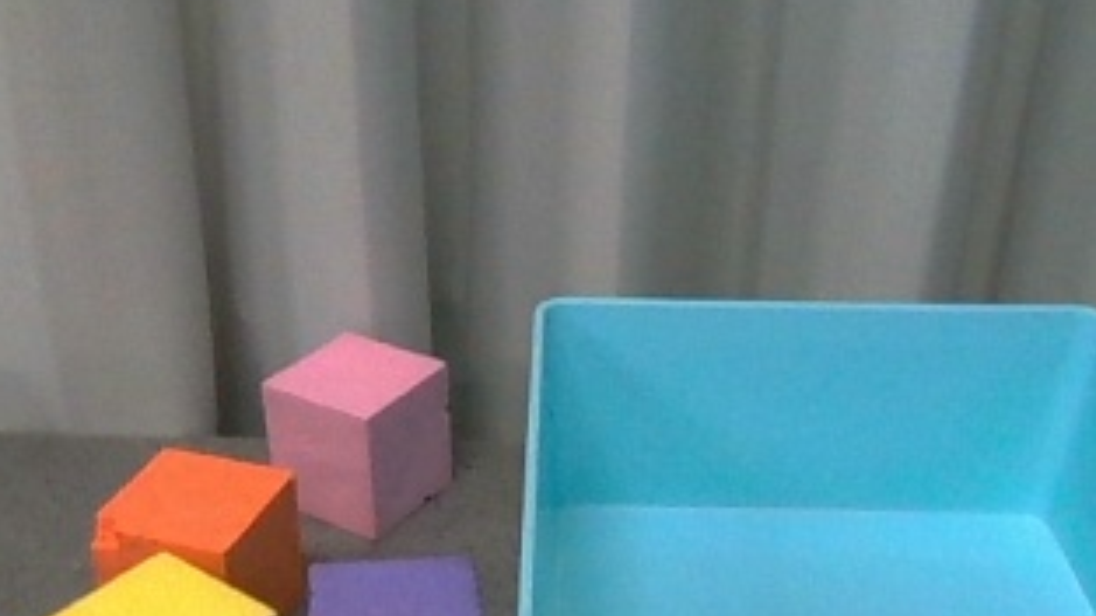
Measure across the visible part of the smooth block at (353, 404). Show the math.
Actual size: about 8.4 cm
Opposite edges: (319, 347), (415, 506)
Size in the image = sqrt((415 - 319)^2 + (506 - 347)^2) = 186 px
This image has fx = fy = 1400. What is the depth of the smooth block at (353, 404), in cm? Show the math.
Distance = focal length * actual size / size in the image = 1400 * 8.4 / 186 = 63.2 cm
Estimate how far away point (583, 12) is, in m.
0.618
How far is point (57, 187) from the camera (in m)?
0.631
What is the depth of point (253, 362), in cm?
71.2
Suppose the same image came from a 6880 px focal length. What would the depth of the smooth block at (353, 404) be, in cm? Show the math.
Distance = focal length * actual size / size in the image = 6880 * 8.4 / 186 = 310.7 cm
